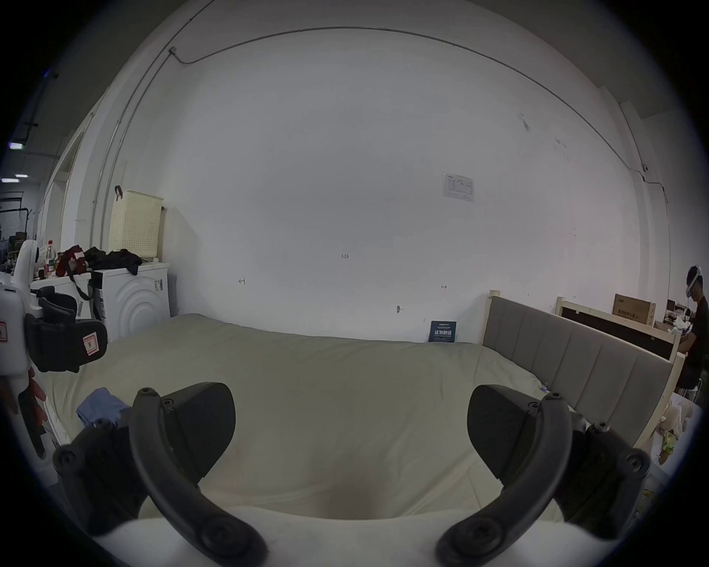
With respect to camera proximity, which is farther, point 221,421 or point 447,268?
point 447,268

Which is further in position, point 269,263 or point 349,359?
point 269,263

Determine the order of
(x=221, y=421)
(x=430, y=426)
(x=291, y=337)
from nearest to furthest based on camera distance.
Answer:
(x=221, y=421), (x=430, y=426), (x=291, y=337)

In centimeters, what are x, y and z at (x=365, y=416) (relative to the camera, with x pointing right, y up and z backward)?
(3.2, -38.5, -53.1)

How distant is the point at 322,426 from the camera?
18.85 inches

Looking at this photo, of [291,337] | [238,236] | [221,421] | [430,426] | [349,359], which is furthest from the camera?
[238,236]

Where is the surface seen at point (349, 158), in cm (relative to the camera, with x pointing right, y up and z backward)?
(-3.1, 74.3, -110.5)

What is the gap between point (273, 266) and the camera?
3.869 feet

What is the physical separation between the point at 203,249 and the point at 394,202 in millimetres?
1276

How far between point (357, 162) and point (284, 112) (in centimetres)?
66.4

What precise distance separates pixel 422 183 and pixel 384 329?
0.902 metres

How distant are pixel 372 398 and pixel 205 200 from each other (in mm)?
1526

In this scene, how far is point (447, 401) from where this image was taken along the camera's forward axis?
1.951 feet

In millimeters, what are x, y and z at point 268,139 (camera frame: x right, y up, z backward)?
(-564, 945, -1084)

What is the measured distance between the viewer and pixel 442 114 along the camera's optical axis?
1.051 m

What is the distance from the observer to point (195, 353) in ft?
2.302

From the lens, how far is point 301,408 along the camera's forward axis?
0.538 m

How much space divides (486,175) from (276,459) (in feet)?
5.638

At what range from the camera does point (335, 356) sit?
36.11 inches

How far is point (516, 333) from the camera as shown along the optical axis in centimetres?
82.0

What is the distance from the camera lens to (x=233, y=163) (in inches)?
43.37

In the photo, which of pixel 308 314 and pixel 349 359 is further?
pixel 308 314

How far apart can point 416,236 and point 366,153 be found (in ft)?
1.923
